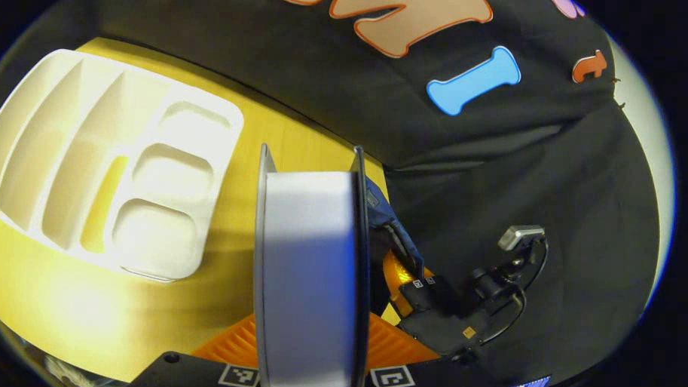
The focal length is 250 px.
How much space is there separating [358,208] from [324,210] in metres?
0.014

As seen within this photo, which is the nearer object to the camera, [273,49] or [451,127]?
[273,49]

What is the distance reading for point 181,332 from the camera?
251 millimetres

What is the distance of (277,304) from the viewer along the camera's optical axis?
8.2 centimetres

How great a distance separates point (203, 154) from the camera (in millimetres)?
244

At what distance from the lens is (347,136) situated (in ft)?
2.329

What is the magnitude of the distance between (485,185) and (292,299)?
0.881 m

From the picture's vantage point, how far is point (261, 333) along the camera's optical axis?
0.241 ft

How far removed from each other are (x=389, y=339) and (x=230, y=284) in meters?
0.354

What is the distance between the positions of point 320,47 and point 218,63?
24.2cm

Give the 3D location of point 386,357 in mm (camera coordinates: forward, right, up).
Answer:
(81, 21, -80)

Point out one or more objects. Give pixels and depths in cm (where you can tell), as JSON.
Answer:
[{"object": "thick book", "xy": [308, 267], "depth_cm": 9.0}, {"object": "white bookshelf", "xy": [104, 169]}, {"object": "bag", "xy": [389, 222]}]

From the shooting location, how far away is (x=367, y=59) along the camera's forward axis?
443 millimetres

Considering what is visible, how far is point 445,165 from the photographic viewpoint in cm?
84.0

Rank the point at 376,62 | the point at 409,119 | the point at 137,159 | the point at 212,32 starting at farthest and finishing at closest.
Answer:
the point at 409,119 → the point at 376,62 → the point at 212,32 → the point at 137,159

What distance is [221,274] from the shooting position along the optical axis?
13.82 inches

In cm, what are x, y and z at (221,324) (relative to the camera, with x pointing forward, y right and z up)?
(31.0, -19.8, -24.8)

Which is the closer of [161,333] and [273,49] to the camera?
[161,333]
